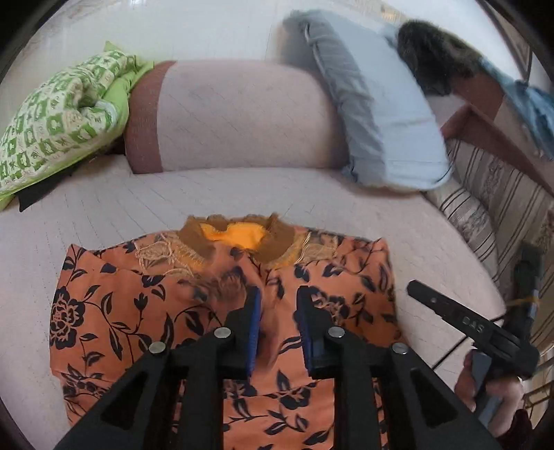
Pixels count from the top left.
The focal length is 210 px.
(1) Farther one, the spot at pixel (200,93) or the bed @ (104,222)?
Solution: The spot at pixel (200,93).
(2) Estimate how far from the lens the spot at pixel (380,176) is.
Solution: Approximately 35.4 cm.
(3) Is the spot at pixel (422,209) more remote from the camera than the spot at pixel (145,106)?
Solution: Yes.
